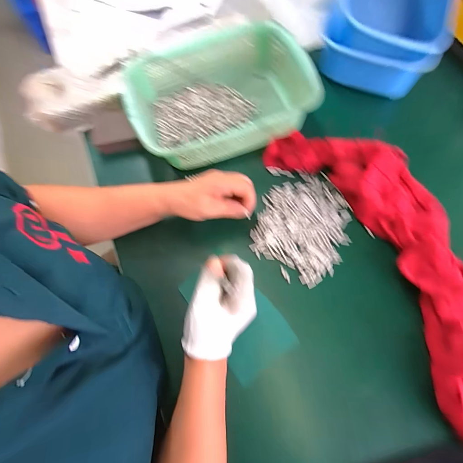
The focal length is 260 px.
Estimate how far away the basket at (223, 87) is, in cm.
44.8
